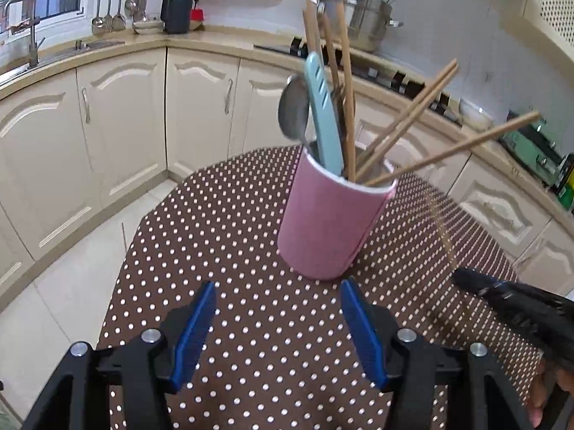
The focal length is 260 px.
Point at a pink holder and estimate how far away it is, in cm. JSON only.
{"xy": [330, 217], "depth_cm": 18.9}
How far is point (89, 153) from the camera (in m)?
0.815
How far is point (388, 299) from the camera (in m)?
0.235
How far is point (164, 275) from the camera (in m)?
0.209
